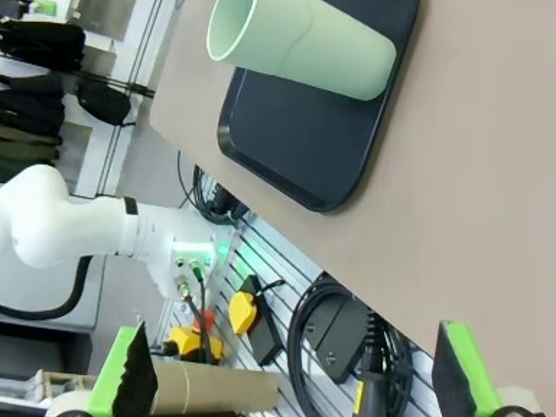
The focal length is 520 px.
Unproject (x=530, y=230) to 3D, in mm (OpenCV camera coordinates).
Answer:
(169, 16, 324)

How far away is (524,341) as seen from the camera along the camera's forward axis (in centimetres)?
31.2

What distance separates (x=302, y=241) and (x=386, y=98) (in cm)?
17.4

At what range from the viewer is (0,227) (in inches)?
32.97

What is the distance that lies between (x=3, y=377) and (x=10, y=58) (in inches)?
118.56

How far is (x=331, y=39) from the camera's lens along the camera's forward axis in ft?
1.374

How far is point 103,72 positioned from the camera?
156.48 inches

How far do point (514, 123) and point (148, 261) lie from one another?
0.775 m

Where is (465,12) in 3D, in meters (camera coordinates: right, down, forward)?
(0.158, -0.164, 0.400)

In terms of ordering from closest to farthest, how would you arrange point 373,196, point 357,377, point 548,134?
point 548,134
point 373,196
point 357,377

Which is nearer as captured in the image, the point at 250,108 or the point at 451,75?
the point at 451,75

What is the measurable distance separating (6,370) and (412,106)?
5164mm

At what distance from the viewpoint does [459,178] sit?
38.6cm

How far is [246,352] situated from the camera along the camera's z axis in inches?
34.28

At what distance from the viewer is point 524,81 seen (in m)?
0.343

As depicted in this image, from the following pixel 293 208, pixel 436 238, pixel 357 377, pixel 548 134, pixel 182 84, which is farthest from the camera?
pixel 182 84

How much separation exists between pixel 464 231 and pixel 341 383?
36.3 centimetres

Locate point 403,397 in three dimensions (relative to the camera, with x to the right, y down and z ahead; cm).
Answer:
(14.5, 22.0, 57.0)

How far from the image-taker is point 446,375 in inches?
4.58

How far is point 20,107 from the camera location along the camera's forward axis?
11.611ft

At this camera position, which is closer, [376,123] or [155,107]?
[376,123]

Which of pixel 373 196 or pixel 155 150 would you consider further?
pixel 155 150

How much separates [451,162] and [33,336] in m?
5.072
